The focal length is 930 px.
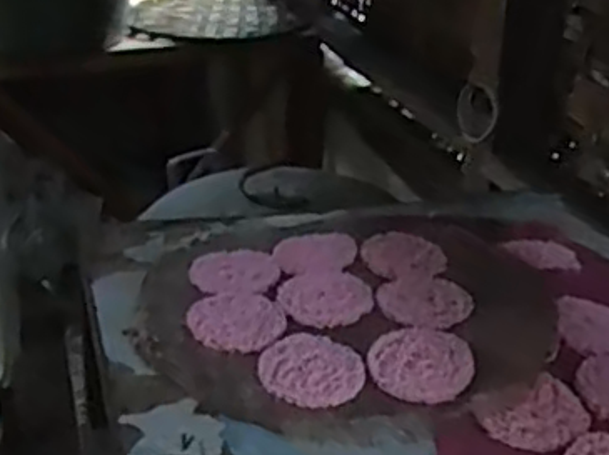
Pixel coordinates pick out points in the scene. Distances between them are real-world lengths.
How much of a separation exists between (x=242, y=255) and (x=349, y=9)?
123.5 centimetres

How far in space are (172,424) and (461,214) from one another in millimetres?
468

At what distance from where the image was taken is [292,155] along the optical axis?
6.616 feet

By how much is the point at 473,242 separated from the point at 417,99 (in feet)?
3.000

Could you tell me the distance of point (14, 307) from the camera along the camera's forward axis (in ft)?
6.067

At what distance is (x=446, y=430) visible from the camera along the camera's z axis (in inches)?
26.35

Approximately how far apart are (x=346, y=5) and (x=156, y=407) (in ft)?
4.906

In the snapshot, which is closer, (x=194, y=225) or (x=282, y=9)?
(x=194, y=225)

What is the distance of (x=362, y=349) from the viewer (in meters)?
0.738

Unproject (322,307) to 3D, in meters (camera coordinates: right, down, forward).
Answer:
(0.015, 0.067, 0.786)

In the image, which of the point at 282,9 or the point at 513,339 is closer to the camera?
the point at 513,339

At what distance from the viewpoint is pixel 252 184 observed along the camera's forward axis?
131.7 cm

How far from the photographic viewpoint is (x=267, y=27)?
73.07 inches

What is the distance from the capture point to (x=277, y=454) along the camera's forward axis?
2.082 feet

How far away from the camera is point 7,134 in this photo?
1856 millimetres

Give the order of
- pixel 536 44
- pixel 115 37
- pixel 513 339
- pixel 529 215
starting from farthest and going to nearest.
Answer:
pixel 115 37, pixel 536 44, pixel 529 215, pixel 513 339

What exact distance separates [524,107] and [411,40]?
0.493m

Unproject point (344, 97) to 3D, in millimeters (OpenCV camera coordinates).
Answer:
(78, -254, 1838)

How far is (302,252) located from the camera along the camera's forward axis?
0.884m

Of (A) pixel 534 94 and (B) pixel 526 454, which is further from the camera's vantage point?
(A) pixel 534 94

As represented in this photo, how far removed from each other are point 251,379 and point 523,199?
1.528 ft

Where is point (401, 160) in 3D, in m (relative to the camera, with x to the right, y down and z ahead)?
(0.157, -0.109, 1.535)

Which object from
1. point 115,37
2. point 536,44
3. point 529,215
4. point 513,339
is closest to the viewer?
point 513,339
